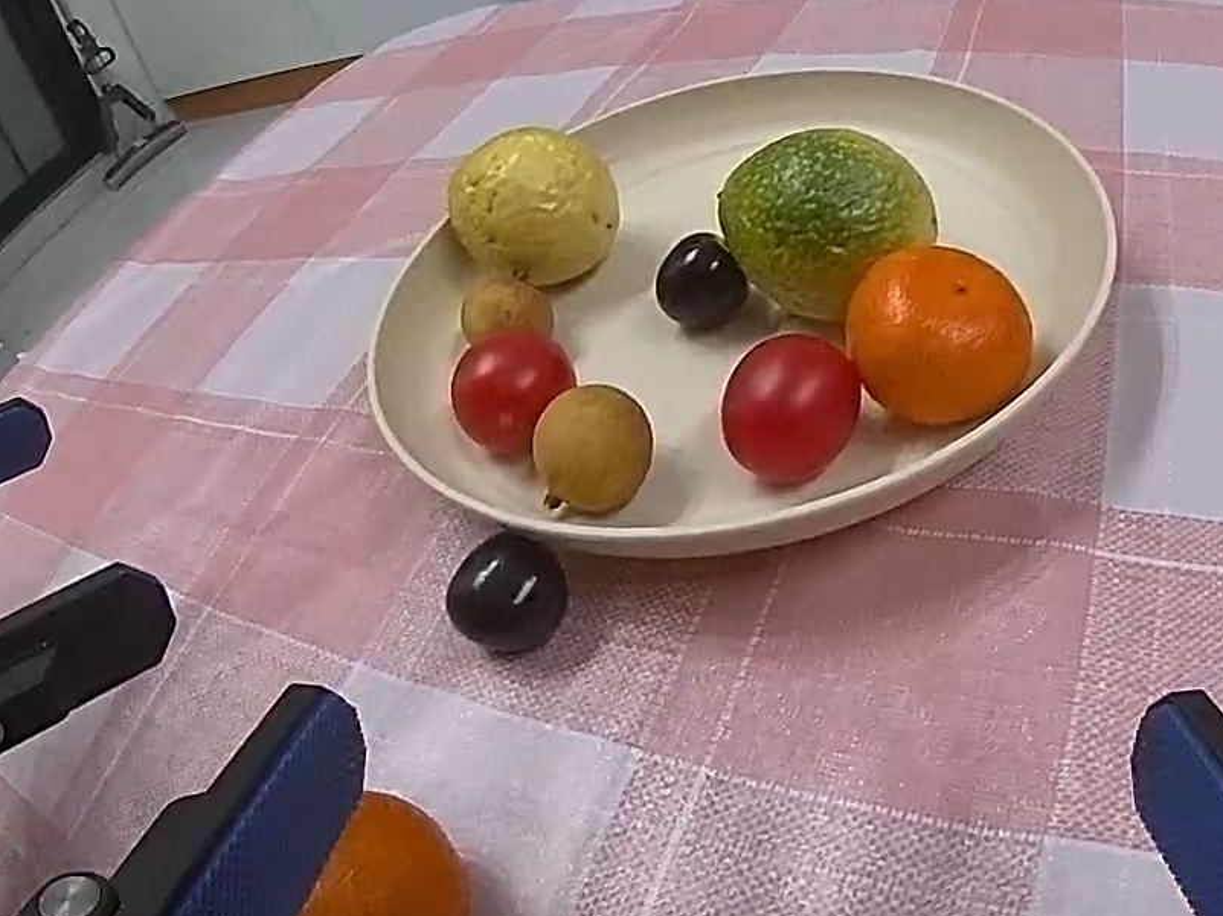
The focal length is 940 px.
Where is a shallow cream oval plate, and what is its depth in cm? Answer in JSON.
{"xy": [1013, 189], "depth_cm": 25.5}
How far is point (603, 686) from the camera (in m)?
0.18
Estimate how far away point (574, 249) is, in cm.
25.6
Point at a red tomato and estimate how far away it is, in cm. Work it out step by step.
Pixel: (793, 397)
Endpoints: (744, 466), (835, 346)
Apparent span = √((835 - 744)² + (466 - 346)²) = 151 px
Real span ≈ 3.1 cm
Depth = focal length · real span / apparent span = 940 · 3.1 / 151 = 19.3 cm
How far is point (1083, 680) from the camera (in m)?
0.16
